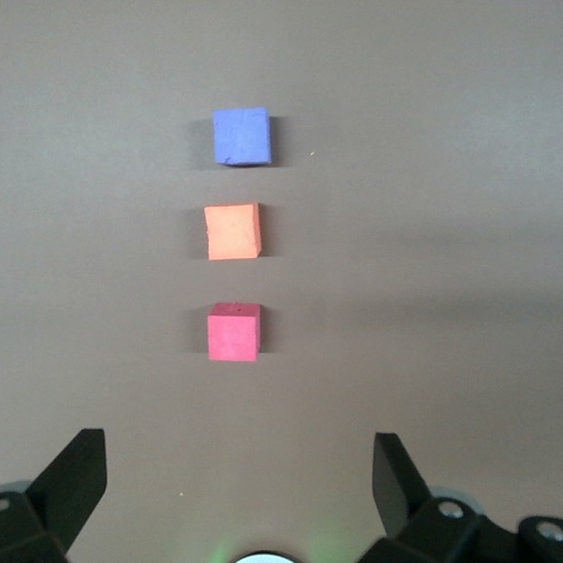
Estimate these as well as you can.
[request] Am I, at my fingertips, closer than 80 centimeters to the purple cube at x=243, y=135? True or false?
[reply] true
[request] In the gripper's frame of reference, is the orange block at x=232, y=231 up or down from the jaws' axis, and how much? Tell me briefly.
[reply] Shift 9.4 centimeters up.
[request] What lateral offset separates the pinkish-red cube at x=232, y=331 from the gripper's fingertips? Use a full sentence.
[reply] The left/right displacement of the pinkish-red cube at x=232, y=331 relative to the tool tip is 3.5 centimeters to the left.
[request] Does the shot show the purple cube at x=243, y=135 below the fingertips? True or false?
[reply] False.
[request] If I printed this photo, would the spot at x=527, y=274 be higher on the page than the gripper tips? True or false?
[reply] True.
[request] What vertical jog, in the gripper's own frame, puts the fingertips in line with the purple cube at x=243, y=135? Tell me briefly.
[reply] Shift 20.2 centimeters up.
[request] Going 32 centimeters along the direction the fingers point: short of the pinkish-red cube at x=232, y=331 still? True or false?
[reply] true
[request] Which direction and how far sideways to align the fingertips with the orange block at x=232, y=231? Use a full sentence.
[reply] The left-right offset of the orange block at x=232, y=231 with respect to the end effector is 3.3 centimeters to the left.
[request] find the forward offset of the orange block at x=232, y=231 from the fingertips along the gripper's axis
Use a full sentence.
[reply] Only counting the approach direction, the orange block at x=232, y=231 is forward of the fingertip plane by 38.1 centimeters.
